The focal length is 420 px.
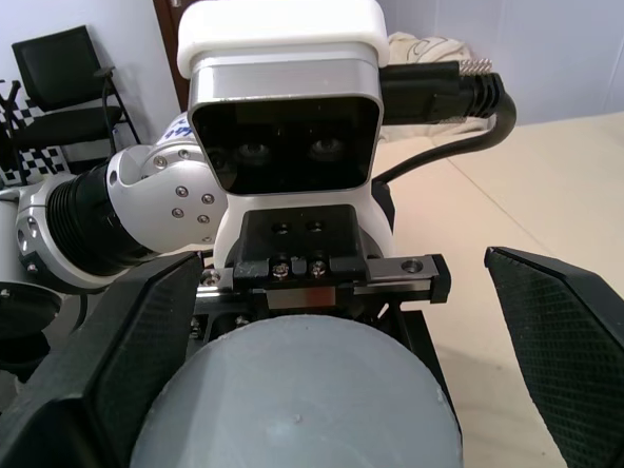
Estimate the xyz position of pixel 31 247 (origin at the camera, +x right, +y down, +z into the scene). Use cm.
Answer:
(-14.6, 0.7, 21.5)

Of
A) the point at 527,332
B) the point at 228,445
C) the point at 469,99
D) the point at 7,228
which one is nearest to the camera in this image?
the point at 228,445

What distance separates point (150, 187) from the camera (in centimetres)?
19.7

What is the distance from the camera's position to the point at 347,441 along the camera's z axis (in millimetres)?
67

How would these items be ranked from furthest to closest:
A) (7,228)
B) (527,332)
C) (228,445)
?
1. (7,228)
2. (527,332)
3. (228,445)

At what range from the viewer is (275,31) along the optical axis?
0.289 feet

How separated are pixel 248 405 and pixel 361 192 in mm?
80

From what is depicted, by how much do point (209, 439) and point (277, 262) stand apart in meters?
0.056

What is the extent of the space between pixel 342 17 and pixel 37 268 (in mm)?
213

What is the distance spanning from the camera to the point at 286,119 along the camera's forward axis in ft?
0.309

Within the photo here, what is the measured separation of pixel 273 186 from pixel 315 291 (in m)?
0.034

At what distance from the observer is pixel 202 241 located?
217 mm

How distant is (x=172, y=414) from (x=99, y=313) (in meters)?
0.020

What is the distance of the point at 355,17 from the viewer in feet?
0.294

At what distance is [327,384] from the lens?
70mm

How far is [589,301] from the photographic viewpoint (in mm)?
67

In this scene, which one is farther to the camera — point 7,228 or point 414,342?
point 7,228

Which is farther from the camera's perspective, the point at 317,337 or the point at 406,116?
the point at 406,116

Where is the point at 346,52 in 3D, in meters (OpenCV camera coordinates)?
(0.007, -0.040, 0.090)

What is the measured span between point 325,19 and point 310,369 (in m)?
0.072

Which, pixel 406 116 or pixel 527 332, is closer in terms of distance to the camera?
pixel 527 332

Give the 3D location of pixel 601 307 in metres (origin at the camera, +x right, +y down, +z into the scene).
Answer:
(0.047, 0.012, 0.066)

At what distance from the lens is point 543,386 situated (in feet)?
0.256
